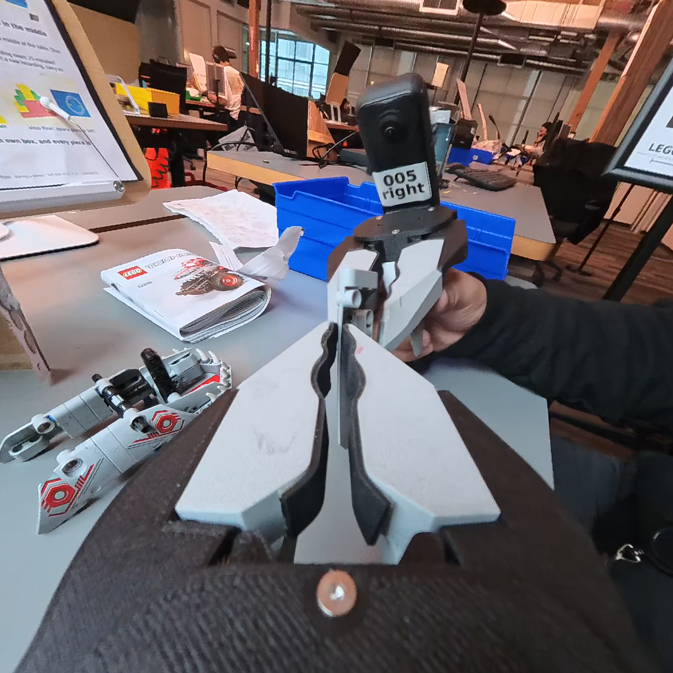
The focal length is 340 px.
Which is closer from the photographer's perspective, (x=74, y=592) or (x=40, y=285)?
(x=74, y=592)

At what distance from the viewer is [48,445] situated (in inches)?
7.41

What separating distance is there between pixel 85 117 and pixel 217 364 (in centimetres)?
36.7

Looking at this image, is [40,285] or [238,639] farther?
[40,285]

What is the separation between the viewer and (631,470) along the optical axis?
362mm

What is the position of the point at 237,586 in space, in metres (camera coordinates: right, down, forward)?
(-0.015, 0.038, 0.048)

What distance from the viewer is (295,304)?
1.273ft

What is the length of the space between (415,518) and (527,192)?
143.3 centimetres

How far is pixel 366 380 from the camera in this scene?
3.86 inches

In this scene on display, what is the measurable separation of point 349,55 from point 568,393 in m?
3.742

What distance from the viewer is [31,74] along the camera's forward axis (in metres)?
0.361

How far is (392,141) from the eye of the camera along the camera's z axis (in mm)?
235

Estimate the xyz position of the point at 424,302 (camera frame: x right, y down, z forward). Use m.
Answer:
(0.048, -0.017, 0.180)

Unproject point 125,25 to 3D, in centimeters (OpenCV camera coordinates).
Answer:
(-91.0, -133.8, 158.0)

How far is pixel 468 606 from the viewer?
46 mm

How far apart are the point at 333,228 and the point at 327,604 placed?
398 mm

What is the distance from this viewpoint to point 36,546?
0.148m

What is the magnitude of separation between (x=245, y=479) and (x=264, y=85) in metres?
1.140

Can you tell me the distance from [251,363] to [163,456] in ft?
0.701

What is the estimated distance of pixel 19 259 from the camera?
37.7 centimetres
